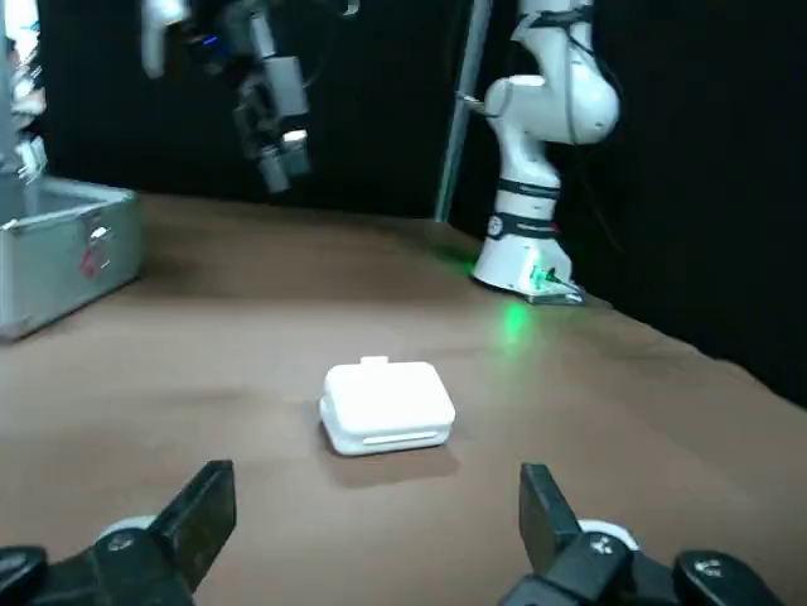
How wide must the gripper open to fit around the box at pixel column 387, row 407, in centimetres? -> 12 cm
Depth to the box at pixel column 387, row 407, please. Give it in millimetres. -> 414 mm
